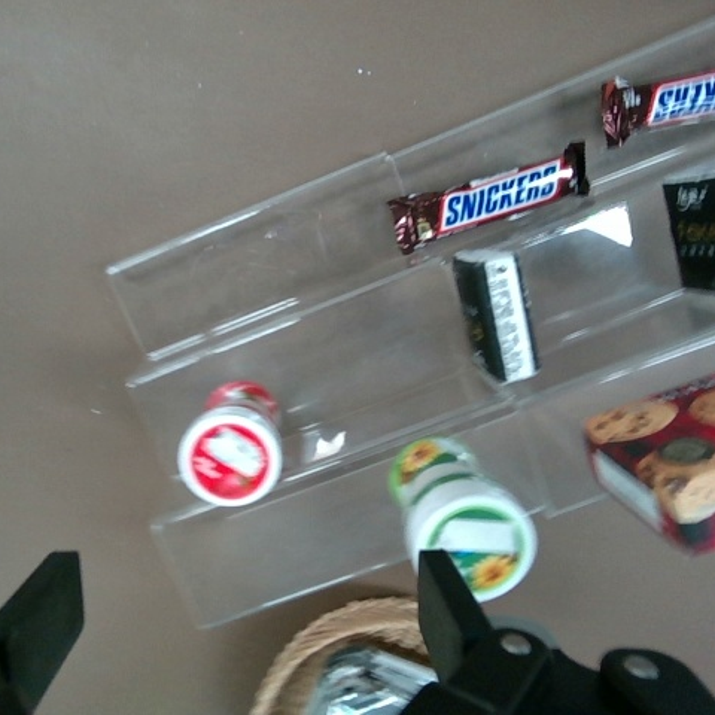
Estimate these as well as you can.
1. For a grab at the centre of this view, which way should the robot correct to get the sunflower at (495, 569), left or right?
Right.
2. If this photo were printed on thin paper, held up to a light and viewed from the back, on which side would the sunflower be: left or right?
Left.
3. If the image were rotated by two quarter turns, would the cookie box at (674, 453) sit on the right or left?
Left.
